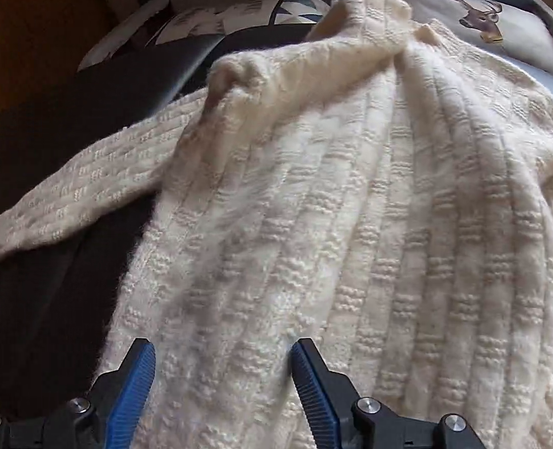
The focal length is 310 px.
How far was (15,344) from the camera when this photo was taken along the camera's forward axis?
209 millimetres

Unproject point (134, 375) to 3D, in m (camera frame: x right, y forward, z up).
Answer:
(-0.046, 0.087, -0.050)

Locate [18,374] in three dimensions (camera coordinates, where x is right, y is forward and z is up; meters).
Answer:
(-0.233, 0.190, -0.135)

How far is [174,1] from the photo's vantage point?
816 mm

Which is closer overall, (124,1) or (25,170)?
(25,170)

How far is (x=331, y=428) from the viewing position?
0.07 meters

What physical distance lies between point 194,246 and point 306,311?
0.08 metres

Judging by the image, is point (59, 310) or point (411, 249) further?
point (59, 310)

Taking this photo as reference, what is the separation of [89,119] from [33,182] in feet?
0.42

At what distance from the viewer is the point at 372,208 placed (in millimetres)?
165

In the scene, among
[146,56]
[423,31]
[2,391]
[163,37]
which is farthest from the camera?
[163,37]

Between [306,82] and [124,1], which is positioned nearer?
[306,82]

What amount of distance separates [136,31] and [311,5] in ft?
1.64

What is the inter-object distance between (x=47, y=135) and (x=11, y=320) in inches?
13.87

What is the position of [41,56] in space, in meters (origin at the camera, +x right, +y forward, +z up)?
(-0.892, 0.870, 0.731)

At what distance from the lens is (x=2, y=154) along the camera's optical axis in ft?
1.52

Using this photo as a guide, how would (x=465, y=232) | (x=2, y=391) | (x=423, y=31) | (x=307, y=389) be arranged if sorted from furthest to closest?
(x=423, y=31)
(x=2, y=391)
(x=465, y=232)
(x=307, y=389)

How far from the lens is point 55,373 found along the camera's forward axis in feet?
0.61

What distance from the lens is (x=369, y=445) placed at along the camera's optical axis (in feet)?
0.20

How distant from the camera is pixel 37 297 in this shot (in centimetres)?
23.4

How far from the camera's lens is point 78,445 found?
0.162ft

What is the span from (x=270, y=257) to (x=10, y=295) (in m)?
0.31

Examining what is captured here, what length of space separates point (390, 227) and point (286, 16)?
26.34 inches
